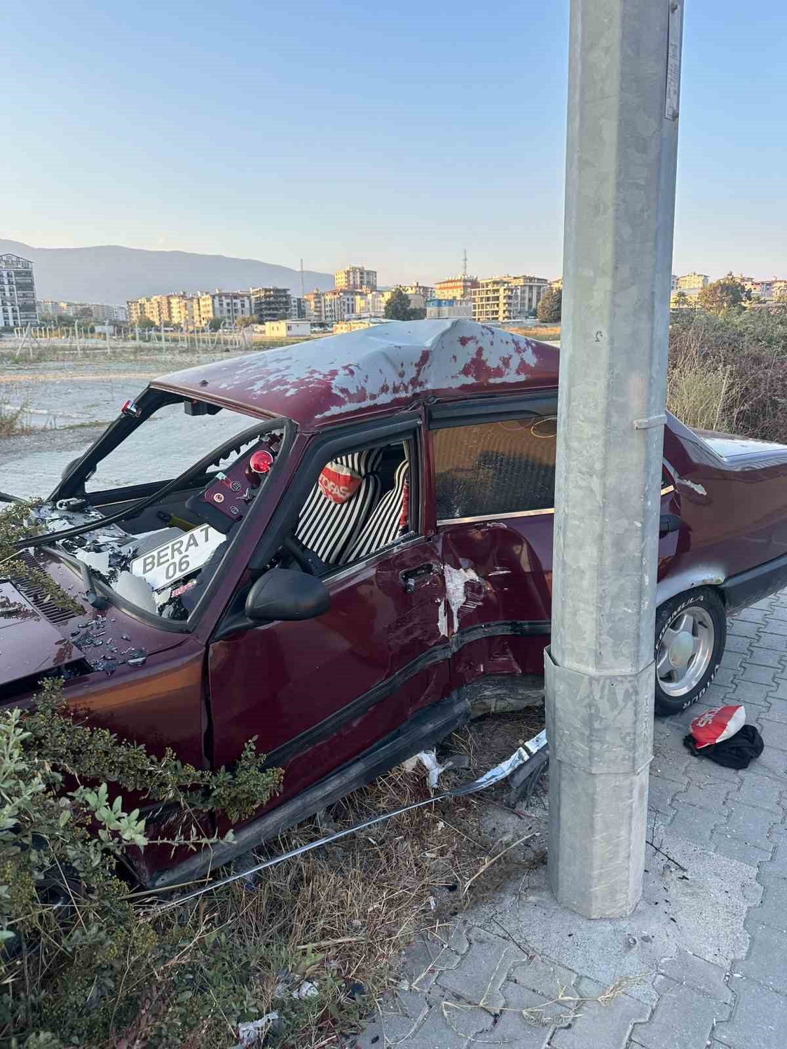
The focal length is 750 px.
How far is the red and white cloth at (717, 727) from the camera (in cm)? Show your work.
Edges: (690, 735), (746, 714)
Real size: about 29.4 cm
Apparent size = sqrt((746 - 690)^2 + (735 - 714)^2) = 60 px
Depth = focal length * real size / apparent size = 750 * 29.4 / 60 = 367.5 cm
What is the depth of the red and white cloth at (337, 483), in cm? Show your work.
Edges: (320, 472), (356, 494)
Real size: about 20.0 cm
Apparent size = sqrt((356 - 320)^2 + (494 - 472)^2) = 42 px
Depth = focal length * real size / apparent size = 750 * 20.0 / 42 = 357.1 cm
